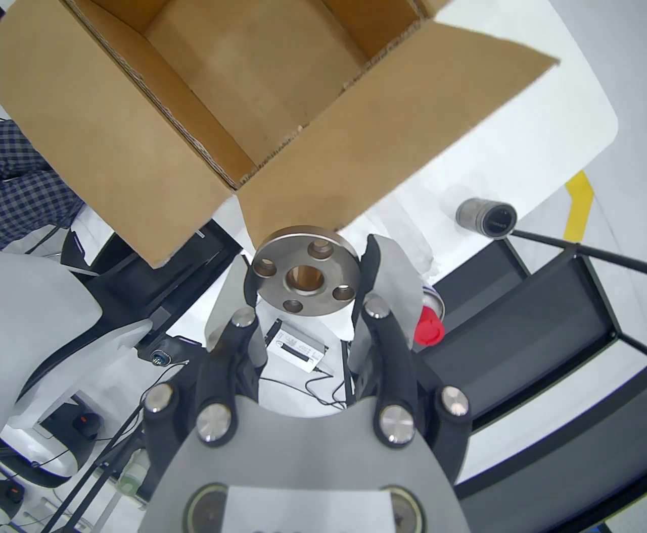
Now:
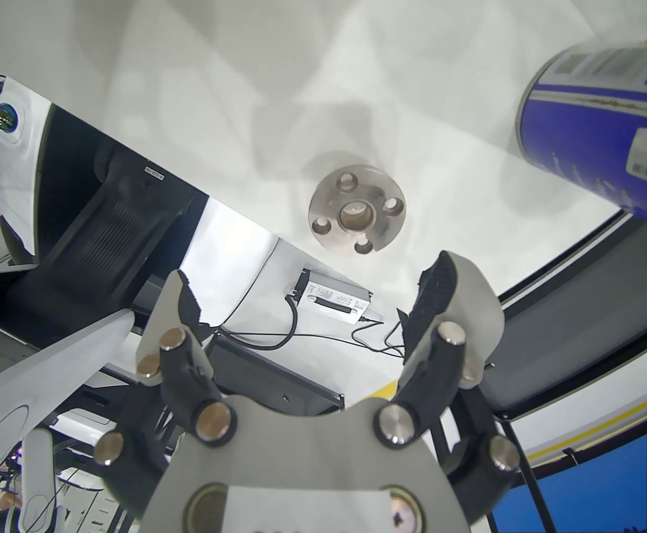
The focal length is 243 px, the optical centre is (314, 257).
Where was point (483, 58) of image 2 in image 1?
[359, 245]
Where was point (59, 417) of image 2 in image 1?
[7, 421]
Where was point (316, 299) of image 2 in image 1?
[283, 344]
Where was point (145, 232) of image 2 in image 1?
[180, 269]
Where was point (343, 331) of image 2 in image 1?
[299, 380]
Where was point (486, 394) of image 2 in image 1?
hidden
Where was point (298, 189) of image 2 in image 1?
hidden
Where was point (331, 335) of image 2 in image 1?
[289, 382]
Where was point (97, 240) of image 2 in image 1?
[148, 267]
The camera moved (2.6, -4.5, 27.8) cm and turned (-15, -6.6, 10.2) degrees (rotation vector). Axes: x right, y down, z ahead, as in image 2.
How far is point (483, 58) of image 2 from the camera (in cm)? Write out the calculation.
Match in image 1: (359, 245)
Lens distortion: too large to triangulate
Depth ≈ 10.8 cm
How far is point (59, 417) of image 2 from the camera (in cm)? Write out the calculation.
Match in image 1: (7, 421)
Lens distortion: too large to triangulate
Depth ≈ 105.6 cm
